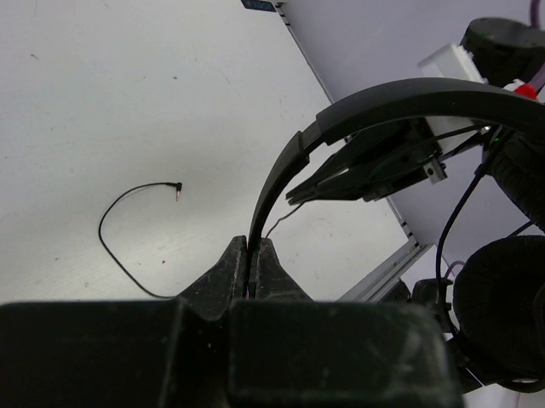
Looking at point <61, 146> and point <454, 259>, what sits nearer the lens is point <61, 146>.
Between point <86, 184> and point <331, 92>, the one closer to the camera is point <86, 184>.
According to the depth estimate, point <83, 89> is 0.486m from the camera.
